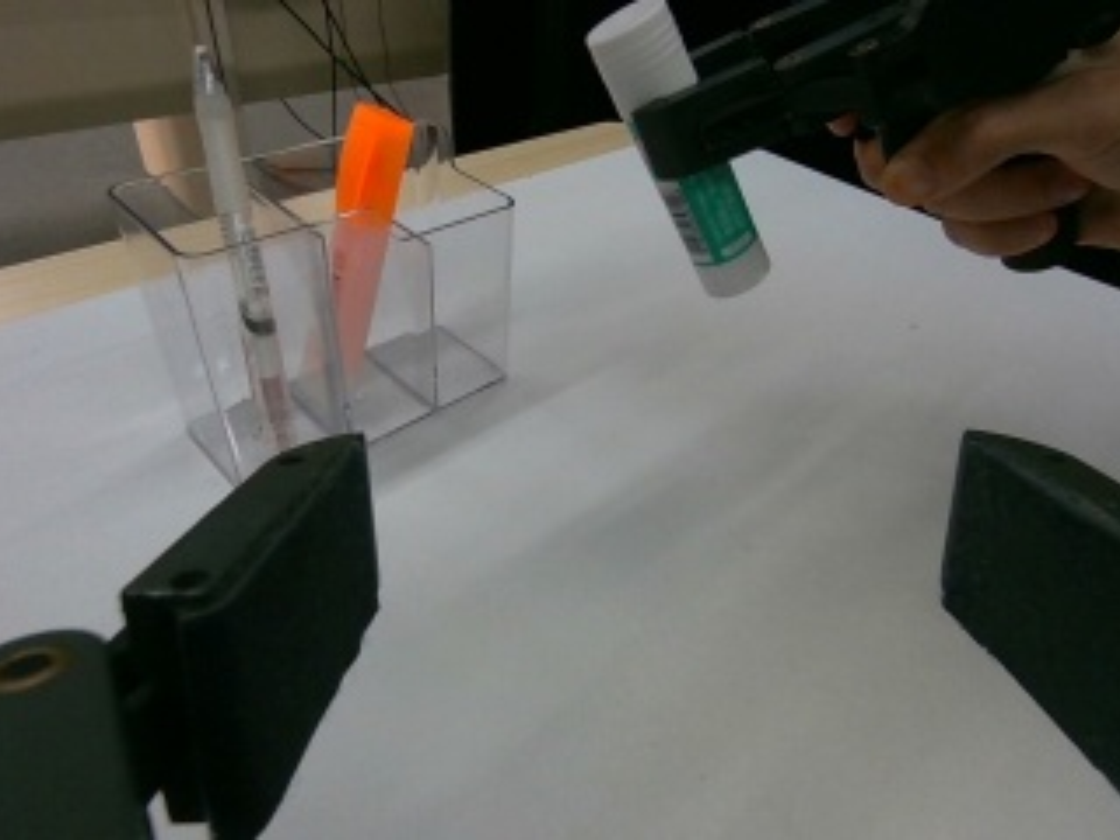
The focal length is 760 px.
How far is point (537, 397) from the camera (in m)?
0.347
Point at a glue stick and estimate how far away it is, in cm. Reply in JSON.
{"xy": [635, 43], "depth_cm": 21.4}
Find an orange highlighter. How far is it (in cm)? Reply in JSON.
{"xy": [376, 138], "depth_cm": 27.1}
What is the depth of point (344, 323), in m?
0.268
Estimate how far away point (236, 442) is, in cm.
26.3
